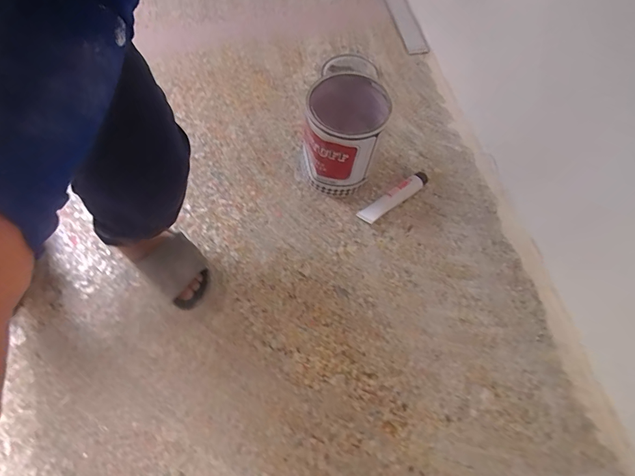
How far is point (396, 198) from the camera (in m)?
0.817
